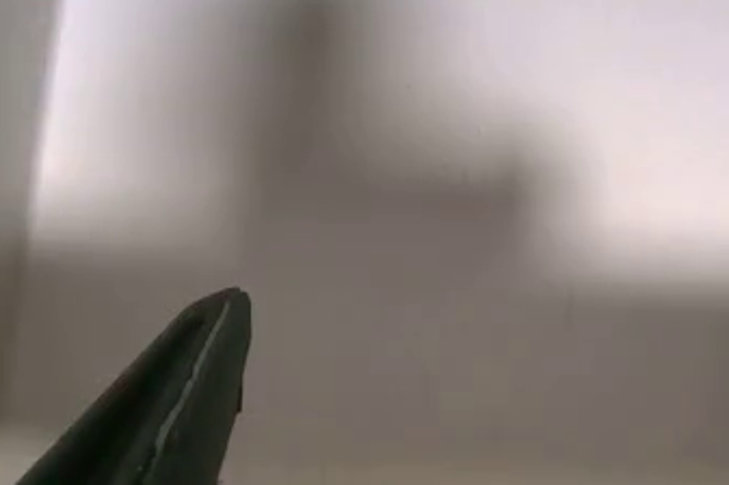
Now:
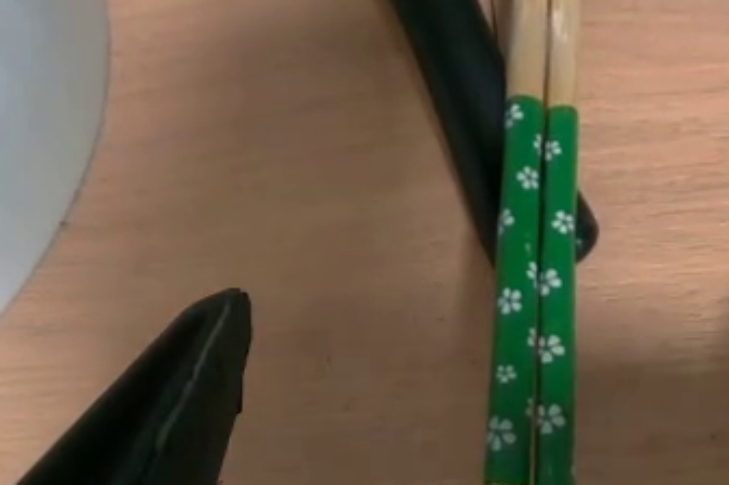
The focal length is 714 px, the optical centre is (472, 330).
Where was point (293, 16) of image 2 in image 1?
out of view
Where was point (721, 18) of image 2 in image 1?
out of view
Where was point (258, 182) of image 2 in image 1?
out of view
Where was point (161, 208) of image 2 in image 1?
out of view
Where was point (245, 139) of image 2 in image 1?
out of view
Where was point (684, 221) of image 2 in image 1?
out of view
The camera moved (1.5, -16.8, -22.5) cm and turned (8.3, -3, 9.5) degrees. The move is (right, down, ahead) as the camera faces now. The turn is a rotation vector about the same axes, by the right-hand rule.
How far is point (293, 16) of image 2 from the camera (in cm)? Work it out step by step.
Match in image 1: out of view, so can't triangulate
Depth ≈ 16.5 cm
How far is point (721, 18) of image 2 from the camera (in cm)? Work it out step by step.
Match in image 1: out of view, so can't triangulate
Depth ≈ 16.4 cm
